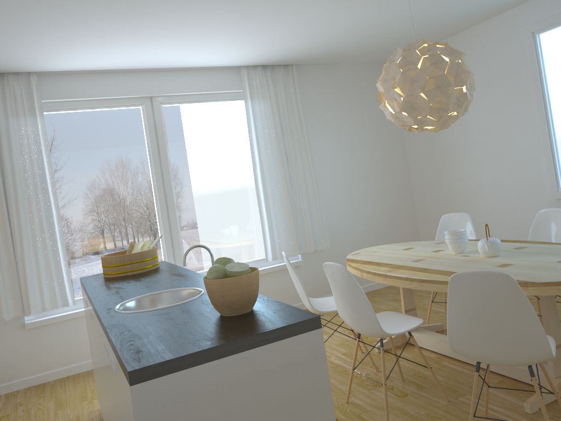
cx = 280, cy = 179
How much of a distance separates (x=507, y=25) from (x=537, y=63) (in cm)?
52

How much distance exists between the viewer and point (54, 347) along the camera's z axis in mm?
4268

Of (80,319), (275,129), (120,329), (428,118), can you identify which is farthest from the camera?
(275,129)

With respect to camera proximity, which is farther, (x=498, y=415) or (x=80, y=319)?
(x=80, y=319)

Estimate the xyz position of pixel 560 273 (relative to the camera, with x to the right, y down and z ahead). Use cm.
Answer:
(143, 48, 247)

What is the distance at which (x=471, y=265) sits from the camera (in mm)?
2978

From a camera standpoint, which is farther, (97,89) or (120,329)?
(97,89)

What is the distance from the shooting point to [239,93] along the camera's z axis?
5274mm

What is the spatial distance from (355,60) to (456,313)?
4024 millimetres

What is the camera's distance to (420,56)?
10.1ft

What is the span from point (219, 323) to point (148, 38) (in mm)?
2880

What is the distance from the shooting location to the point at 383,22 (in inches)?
172

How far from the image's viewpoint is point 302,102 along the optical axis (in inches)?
215

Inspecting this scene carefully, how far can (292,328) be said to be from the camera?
1.51 metres

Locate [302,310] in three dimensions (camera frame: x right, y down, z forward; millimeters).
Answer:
(76, 444, 1651)

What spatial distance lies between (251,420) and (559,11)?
4.27 meters

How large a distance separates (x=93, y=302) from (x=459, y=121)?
14.0ft

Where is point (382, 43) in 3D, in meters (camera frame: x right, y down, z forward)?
(1.07, -1.43, 5.07)

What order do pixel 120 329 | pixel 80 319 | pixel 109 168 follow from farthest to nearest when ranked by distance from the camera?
pixel 109 168 > pixel 80 319 > pixel 120 329

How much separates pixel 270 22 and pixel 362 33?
3.68 ft

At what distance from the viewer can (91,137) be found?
462 centimetres

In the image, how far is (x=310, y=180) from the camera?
17.8 ft

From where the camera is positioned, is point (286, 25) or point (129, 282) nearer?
point (129, 282)
